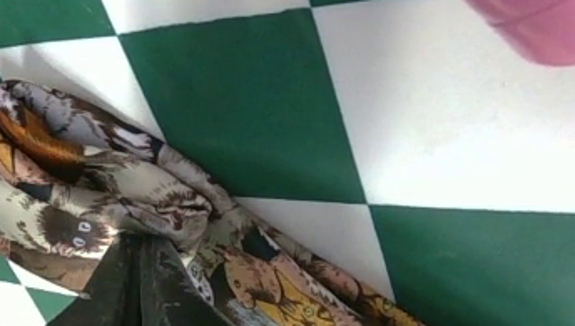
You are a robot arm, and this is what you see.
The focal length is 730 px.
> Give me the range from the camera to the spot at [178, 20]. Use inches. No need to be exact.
5
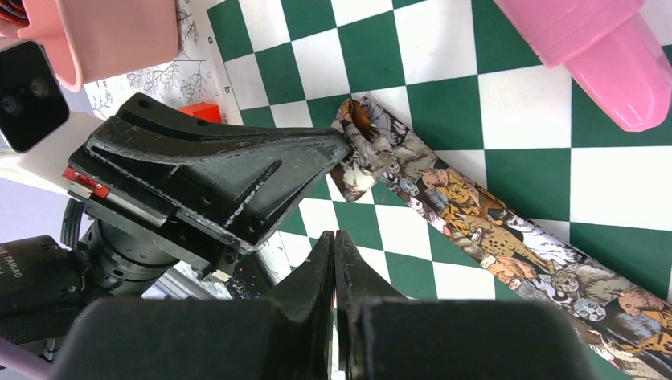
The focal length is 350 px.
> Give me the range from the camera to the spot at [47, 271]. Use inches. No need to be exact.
7
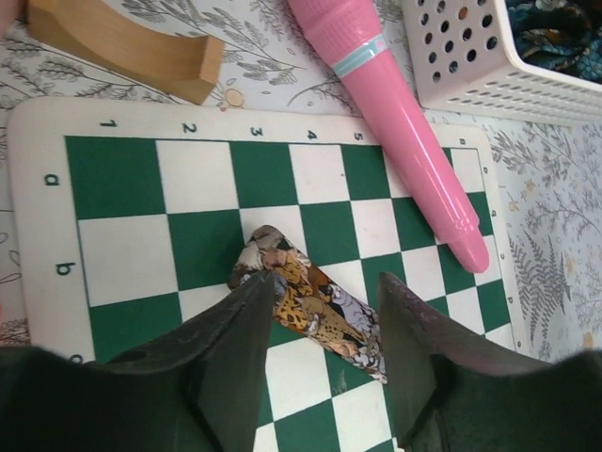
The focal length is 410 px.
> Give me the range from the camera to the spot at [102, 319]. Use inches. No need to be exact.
7
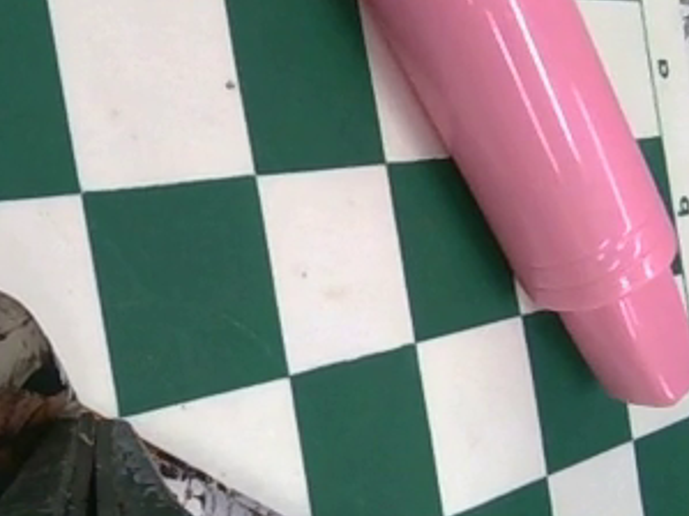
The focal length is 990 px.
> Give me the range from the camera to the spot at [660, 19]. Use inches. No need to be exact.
12
